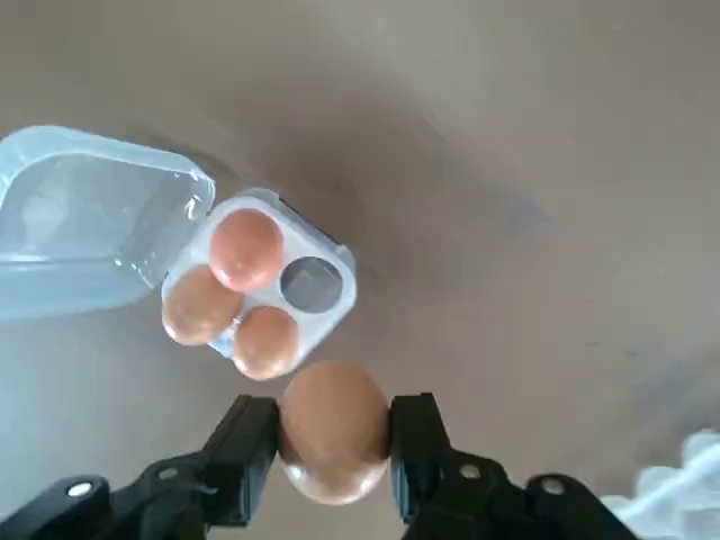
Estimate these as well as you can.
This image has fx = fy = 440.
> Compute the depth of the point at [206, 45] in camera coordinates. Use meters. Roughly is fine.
0.25 m
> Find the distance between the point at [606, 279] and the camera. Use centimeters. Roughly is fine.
30 cm
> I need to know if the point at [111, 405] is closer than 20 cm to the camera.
No
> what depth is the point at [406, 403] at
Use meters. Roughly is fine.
0.13 m
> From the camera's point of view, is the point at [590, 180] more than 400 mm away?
No
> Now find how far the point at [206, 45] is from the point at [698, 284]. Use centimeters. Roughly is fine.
36 cm
